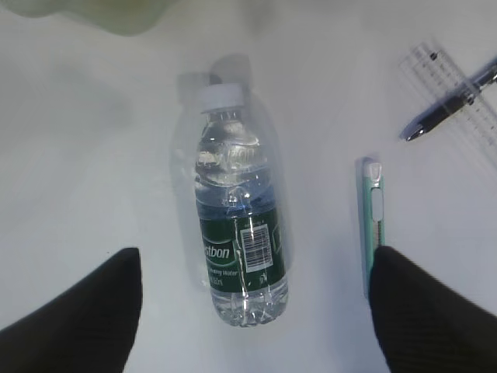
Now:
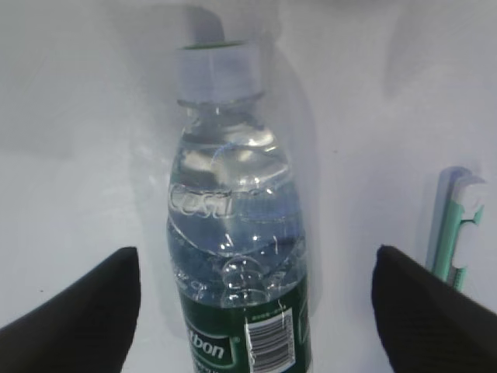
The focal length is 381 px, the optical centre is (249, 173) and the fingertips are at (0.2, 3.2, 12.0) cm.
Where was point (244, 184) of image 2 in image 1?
[236, 146]
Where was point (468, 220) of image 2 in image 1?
[375, 187]
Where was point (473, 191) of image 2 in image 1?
[374, 167]
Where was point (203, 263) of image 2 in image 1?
[214, 194]
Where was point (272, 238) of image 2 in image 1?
[253, 177]
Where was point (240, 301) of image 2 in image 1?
[237, 215]
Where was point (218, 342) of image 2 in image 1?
[226, 245]
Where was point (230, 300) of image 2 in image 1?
[231, 214]
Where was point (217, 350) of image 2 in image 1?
[225, 252]
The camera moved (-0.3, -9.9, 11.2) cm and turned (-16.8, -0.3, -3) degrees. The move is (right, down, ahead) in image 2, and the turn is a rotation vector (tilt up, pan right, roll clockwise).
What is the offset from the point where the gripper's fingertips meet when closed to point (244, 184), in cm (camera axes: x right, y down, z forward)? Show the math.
Match in image 1: (236, 146)
Lens distortion: small
Without the rotation = (236, 146) rotated by (16.8, 0.3, 3) degrees = (242, 27)
Parallax in y = 27 - 184 = -157 px
Pixels from centre = 27 - 173 = -146 px
Depth = (focal length · move down - pixels from centre · move ahead) / parallax = (381 · (-9.9) - (-146) · 11.2) / (-157) = (-3771.9 - (-1635.2)) / (-157) = -2136.7 / (-157) = 13.6 cm
Right of the camera = (x - centre x) · depth / focal length = (244 - 249) · 13.6 / 381 = -0.2 cm
Down from the camera = (y - centre y) · depth / focal length = (184 - 173) · 13.6 / 381 = 0.4 cm
From the fingertips = (right, down, depth) - fingertips = (-0.2, 0.4, 13.6) - (0.2, 3.2, 12.0) = (-0.4, -2.8, 1.6) cm
Between the fingers? no
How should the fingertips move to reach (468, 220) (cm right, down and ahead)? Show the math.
Match in image 1: (375, 187)
Lens distortion: small
Without the rotation = (375, 187) rotated by (16.8, 0.3, 3) degrees = (383, 80)
Parallax in y = 80 - 220 = -140 px
Pixels from centre = 80 - 173 = -93 px
Depth = (focal length · move down - pixels from centre · move ahead) / parallax = (381 · (-9.9) - (-93) · 11.2) / (-140) = (-3771.9 - (-1041.6)) / (-140) = -2730.3 / (-140) = 19.5 cm
Right of the camera ≈ 11.1 cm
Down from the camera ≈ 2.3 cm
From the fingertips = (right, down, depth) - fingertips = (11.1, 2.3, 19.5) - (0.2, 3.2, 12.0) = (10.9, -0.9, 7.5) cm
Between the fingers? no
